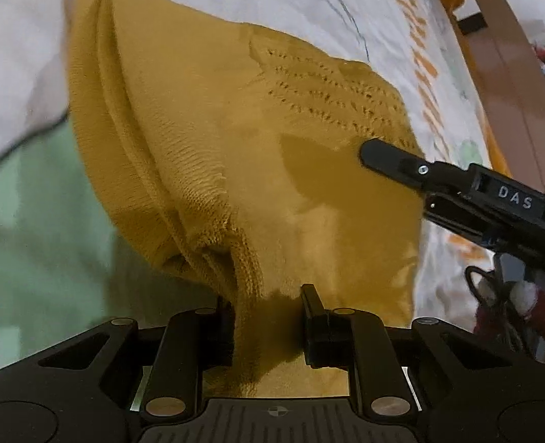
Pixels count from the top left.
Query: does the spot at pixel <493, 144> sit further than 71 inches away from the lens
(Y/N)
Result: N
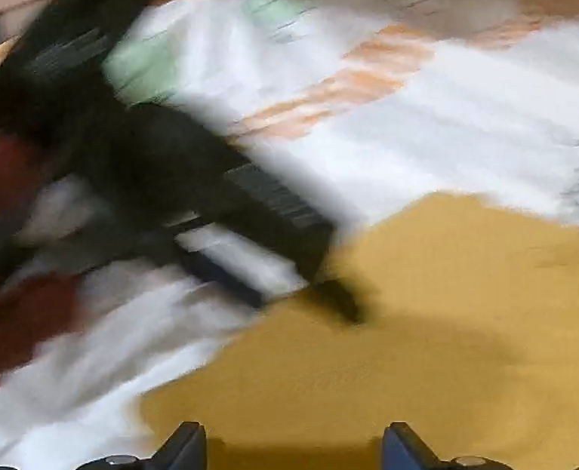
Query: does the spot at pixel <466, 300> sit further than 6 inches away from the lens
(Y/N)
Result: Y
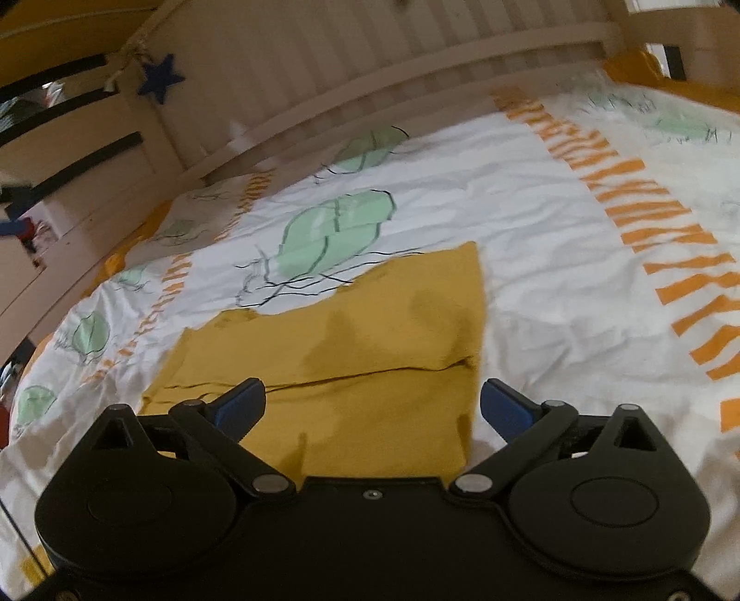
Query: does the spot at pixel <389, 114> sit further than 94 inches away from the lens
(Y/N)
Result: N
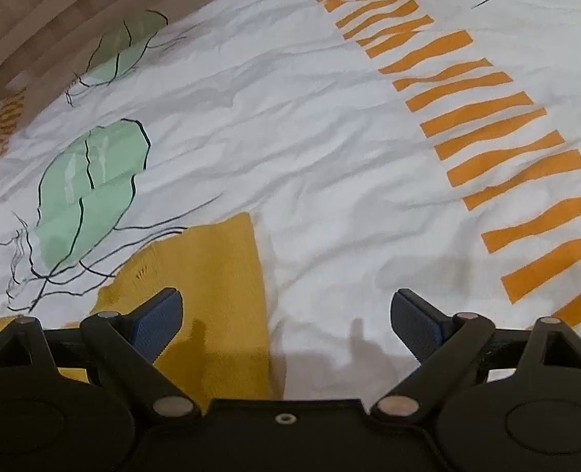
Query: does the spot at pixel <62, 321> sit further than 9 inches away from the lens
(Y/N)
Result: Y
